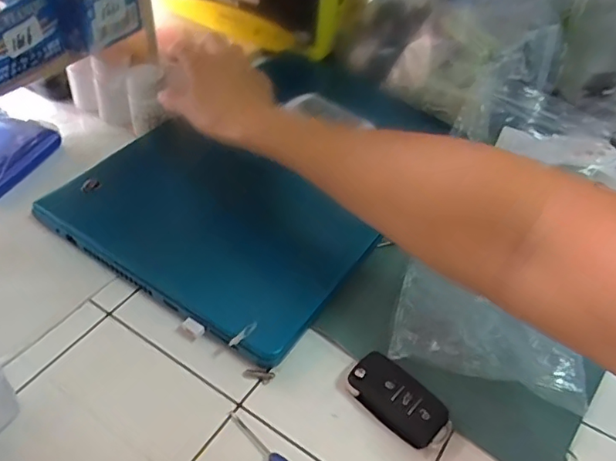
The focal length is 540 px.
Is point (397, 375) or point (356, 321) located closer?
point (397, 375)

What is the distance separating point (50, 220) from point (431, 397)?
313 mm

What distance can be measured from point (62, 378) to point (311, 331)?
0.553 feet

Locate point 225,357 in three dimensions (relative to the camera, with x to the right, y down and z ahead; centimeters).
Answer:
(-5.7, 8.7, 36.8)

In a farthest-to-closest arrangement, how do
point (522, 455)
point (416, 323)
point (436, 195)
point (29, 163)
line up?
point (29, 163)
point (416, 323)
point (522, 455)
point (436, 195)

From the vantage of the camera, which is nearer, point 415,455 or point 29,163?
point 415,455

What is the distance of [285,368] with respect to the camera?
367 millimetres

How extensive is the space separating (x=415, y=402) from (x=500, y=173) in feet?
0.49

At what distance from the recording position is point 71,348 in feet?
1.21

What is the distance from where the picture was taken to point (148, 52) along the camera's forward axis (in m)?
0.51

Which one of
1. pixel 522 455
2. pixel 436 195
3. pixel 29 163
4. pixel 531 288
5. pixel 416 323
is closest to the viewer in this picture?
pixel 531 288

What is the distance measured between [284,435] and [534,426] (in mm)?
158

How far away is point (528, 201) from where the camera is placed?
0.870ft

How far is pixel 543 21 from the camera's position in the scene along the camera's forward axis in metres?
0.53

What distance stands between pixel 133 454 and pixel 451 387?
20.1 cm

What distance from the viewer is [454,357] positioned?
0.36m

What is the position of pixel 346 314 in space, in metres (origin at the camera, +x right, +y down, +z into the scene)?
(0.029, 0.061, 0.394)

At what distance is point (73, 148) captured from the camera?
51.8 centimetres

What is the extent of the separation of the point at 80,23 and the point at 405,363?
34.4 centimetres

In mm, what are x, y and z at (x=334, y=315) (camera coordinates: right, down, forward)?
(19, 62, 391)

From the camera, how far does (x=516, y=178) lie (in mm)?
272

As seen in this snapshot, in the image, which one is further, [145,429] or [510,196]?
[145,429]

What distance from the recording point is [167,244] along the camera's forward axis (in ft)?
1.36
